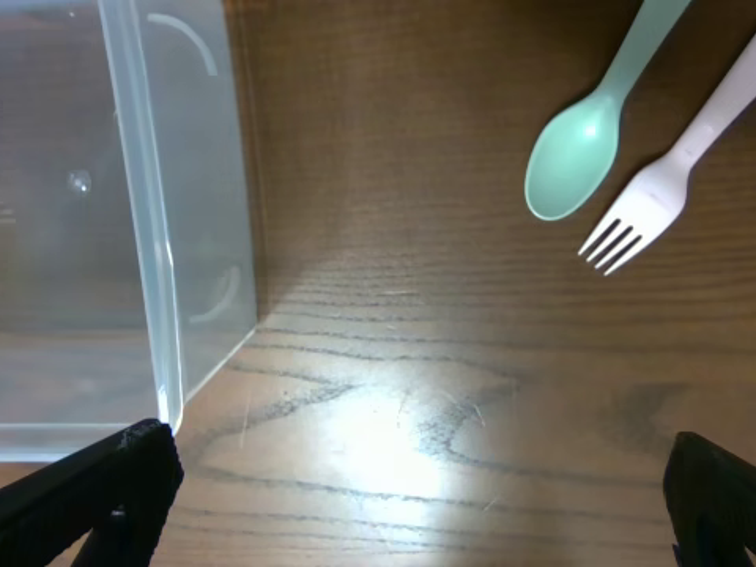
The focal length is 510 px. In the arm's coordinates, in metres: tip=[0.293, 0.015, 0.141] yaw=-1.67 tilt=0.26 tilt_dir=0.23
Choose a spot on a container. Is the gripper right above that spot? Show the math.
Container: at (84, 268)
Where the gripper would land: (442, 295)
Offset right in the image ≈ -0.185 m
Offset up in the image ≈ 0.009 m
Image right, in the arm's axes = (cos(yaw), sin(yaw)) = (cos(-1.67), sin(-1.67)) = (-0.099, -0.995)
Image up, in the arm's axes = (-sin(yaw), cos(yaw)) = (0.995, -0.099)
Move = offset right × image right + offset up × image up = -0.185 × (-0.099, -0.995) + 0.009 × (0.995, -0.099) = (0.027, 0.183) m
Goal = tip + move = (0.293, 0.015) + (0.027, 0.183) = (0.320, 0.198) m
Distance to move = √(0.027² + 0.183²) = 0.185 m
Lined up (within 0.02 m)? 0.185 ≥ 0.02, so no
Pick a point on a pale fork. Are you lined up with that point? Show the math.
Pale fork: at (644, 211)
Where the gripper would land: (442, 295)
Offset right in the image ≈ 0.087 m
Offset up in the image ≈ 0.041 m
Image right, in the arm's axes = (cos(yaw), sin(yaw)) = (cos(-1.67), sin(-1.67)) = (-0.099, -0.995)
Image up, in the arm's axes = (-sin(yaw), cos(yaw)) = (0.995, -0.099)
Move = offset right × image right + offset up × image up = 0.087 × (-0.099, -0.995) + 0.041 × (0.995, -0.099) = (0.032, -0.091) m
Goal = tip + move = (0.293, 0.015) + (0.032, -0.091) = (0.325, -0.076) m
Distance to move = √(0.032² + (-0.091)²) = 0.096 m
Lined up (within 0.02 m)? 0.096 ≥ 0.02, so no
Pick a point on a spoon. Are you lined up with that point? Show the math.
Spoon: at (574, 150)
Where the gripper would land: (442, 295)
Offset right in the image ≈ 0.056 m
Offset up in the image ≈ 0.067 m
Image right, in the arm's axes = (cos(yaw), sin(yaw)) = (cos(-1.67), sin(-1.67)) = (-0.099, -0.995)
Image up, in the arm's axes = (-sin(yaw), cos(yaw)) = (0.995, -0.099)
Move = offset right × image right + offset up × image up = 0.056 × (-0.099, -0.995) + 0.067 × (0.995, -0.099) = (0.061, -0.062) m
Goal = tip + move = (0.293, 0.015) + (0.061, -0.062) = (0.354, -0.047) m
Distance to move = √(0.061² + (-0.062)²) = 0.087 m
Lined up (within 0.02 m)? 0.087 ≥ 0.02, so no
